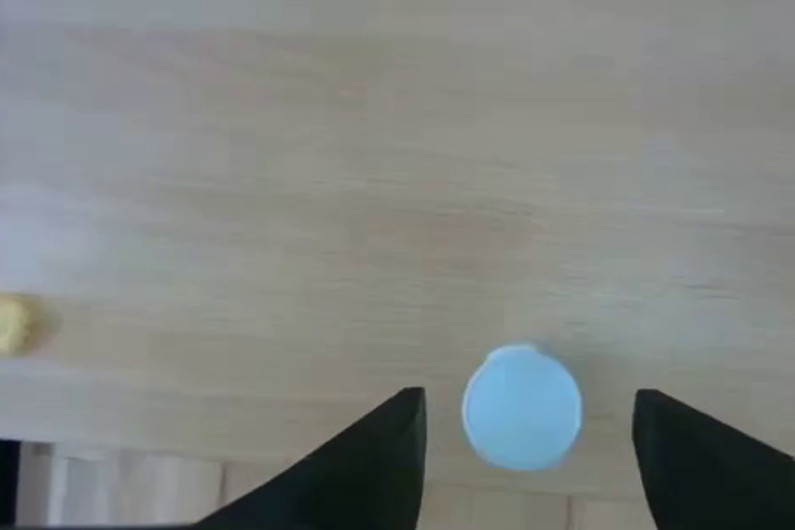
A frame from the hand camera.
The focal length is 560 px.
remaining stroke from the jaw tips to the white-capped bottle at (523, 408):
1 cm
